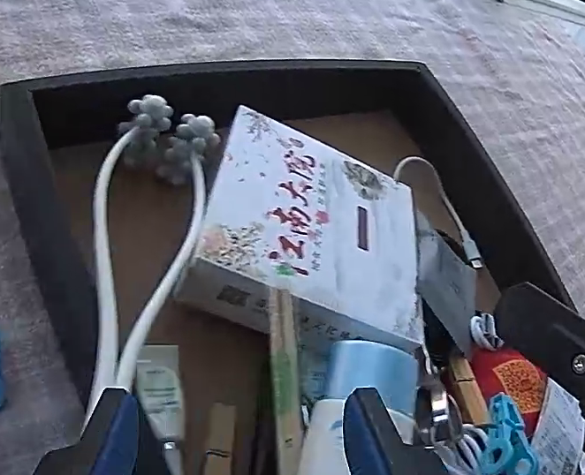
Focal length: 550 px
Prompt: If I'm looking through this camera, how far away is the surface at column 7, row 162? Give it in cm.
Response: 25.0 centimetres.

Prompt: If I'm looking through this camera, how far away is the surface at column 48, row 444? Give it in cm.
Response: 20.7 centimetres.

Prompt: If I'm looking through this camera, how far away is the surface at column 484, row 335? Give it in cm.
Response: 31.5 centimetres.

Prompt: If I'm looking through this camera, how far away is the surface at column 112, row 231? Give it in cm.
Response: 27.0 centimetres.

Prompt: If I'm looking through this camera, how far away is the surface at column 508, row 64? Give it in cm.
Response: 64.1 centimetres.

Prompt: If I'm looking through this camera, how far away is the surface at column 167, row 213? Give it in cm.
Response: 29.0 centimetres.

